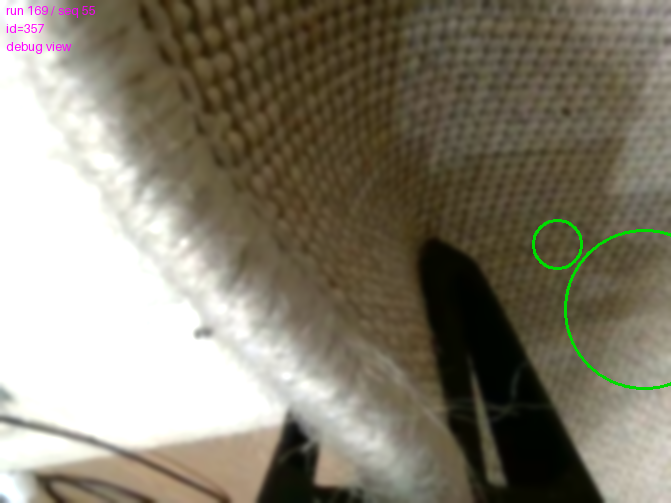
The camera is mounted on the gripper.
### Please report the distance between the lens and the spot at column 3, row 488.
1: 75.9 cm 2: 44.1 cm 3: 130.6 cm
3

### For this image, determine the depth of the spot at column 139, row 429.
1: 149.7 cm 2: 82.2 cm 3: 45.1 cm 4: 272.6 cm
2

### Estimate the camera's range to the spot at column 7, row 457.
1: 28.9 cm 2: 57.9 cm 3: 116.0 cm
3

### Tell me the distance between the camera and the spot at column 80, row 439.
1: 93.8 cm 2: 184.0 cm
1

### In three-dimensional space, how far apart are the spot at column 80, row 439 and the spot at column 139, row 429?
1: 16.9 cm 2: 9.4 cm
1

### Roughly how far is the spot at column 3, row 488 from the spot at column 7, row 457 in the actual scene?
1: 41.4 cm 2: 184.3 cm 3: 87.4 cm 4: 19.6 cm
4

